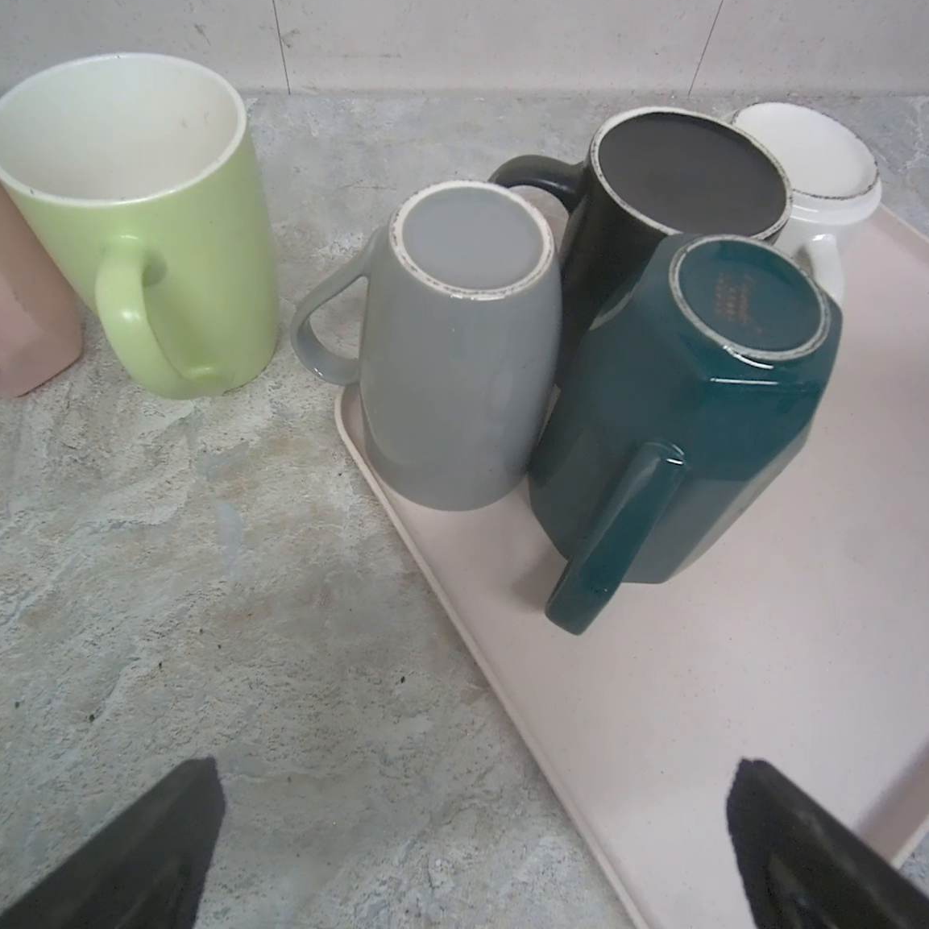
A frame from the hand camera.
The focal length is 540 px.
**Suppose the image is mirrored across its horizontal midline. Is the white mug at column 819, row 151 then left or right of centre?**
Right.

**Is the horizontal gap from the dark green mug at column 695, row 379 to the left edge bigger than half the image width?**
Yes.

